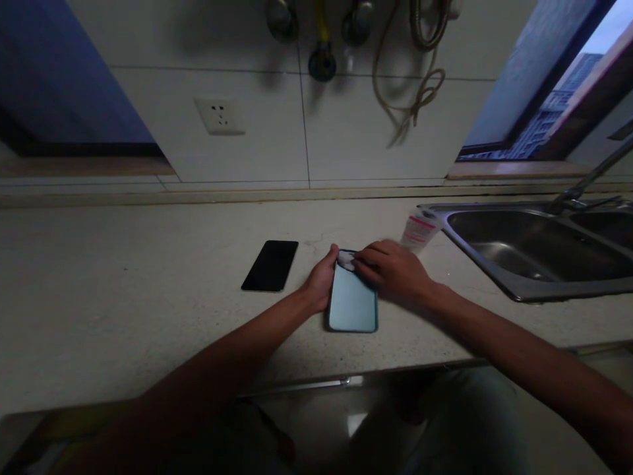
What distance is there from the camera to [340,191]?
0.668 metres

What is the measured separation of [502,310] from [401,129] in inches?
22.78

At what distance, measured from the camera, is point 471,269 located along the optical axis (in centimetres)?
38.8

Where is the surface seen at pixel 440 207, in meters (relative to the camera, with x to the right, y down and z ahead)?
(0.393, -0.126, 0.614)

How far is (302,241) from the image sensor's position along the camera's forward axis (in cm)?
49.2

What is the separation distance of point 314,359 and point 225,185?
62.9cm

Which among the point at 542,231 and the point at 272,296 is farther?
the point at 542,231

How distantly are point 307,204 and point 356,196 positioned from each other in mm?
169

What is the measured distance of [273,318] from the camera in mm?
272

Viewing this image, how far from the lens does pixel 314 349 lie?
0.919ft

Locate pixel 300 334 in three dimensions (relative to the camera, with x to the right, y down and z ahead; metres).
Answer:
(-0.022, 0.187, 0.301)

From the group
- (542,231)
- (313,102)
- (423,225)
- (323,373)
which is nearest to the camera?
(323,373)

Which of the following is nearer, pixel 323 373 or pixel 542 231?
pixel 323 373

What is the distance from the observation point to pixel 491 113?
741 mm

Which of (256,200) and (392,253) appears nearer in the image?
(392,253)

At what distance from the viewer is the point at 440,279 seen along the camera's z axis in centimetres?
37.1

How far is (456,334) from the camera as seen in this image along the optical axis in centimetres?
26.4

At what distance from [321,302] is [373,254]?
120 mm

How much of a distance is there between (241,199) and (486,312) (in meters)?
0.698

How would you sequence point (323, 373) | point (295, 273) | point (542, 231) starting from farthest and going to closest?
point (542, 231)
point (295, 273)
point (323, 373)

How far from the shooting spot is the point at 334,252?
1.087ft

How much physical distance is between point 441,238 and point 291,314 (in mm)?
411

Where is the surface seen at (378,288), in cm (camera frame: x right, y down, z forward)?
(10.0, 10.9, 32.2)
